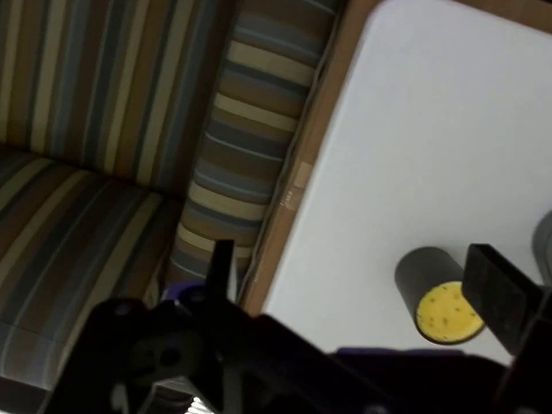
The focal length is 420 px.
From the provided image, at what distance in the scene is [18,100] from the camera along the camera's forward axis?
76.7cm

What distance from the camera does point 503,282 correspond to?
0.135 m

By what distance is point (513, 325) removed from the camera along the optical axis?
13.0 cm

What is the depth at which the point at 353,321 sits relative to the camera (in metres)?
0.628

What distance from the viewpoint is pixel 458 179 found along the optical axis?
55.6 centimetres

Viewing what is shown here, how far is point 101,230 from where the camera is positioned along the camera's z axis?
0.695 meters

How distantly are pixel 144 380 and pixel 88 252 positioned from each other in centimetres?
61.0

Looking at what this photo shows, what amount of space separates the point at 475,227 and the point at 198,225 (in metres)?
0.397

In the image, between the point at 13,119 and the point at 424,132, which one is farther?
the point at 13,119

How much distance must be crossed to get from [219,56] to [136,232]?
13.23 inches

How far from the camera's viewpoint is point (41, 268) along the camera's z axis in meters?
0.625

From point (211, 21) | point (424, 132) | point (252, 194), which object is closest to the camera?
point (424, 132)

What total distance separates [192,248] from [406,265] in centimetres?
31.8

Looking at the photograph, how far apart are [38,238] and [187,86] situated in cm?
35.0

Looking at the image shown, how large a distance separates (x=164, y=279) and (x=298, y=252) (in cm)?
24.9

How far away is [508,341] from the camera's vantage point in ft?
0.433

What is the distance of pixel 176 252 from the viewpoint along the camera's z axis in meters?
0.679

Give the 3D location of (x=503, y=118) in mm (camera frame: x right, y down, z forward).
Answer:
(285, -111, 531)

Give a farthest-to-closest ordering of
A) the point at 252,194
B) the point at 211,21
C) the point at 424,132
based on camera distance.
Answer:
the point at 211,21
the point at 252,194
the point at 424,132

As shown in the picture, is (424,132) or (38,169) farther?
(38,169)

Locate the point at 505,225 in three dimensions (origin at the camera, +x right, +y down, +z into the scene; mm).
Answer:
(312, 25, 574)

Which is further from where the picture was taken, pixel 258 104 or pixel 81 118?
pixel 81 118

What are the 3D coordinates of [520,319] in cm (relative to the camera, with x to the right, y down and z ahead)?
(7.3, 3.4, 12.7)
